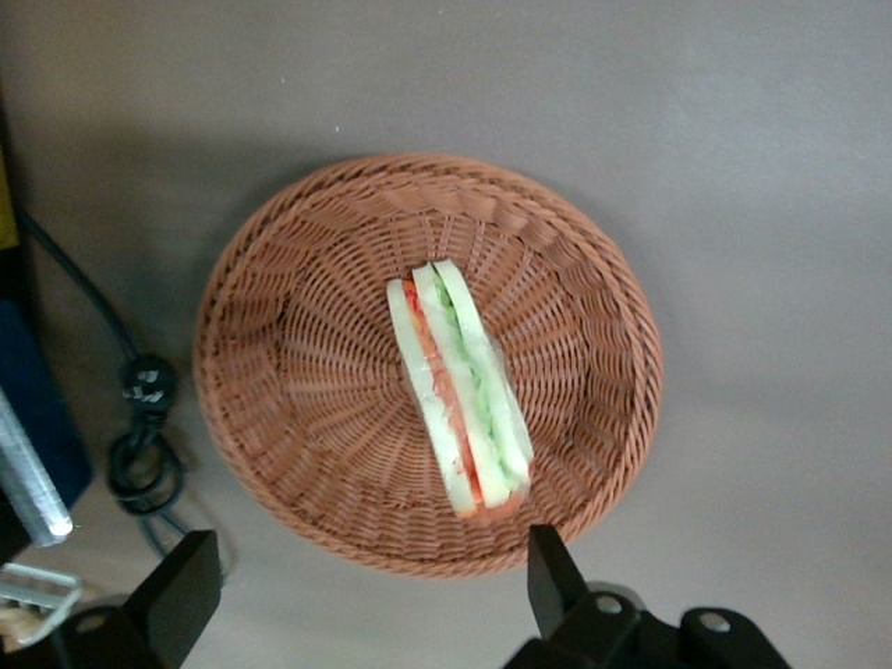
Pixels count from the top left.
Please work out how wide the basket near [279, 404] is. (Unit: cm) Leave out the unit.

28.7

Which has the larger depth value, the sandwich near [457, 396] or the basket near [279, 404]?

basket

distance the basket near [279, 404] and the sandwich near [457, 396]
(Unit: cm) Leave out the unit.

16.4

